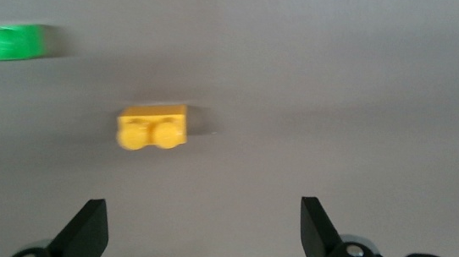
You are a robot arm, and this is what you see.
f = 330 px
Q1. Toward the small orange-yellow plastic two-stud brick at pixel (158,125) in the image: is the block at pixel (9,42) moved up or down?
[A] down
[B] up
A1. [A] down

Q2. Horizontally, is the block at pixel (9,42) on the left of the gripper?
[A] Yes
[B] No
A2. [A] Yes

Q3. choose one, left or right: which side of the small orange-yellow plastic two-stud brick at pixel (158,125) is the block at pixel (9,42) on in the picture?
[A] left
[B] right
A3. [A] left

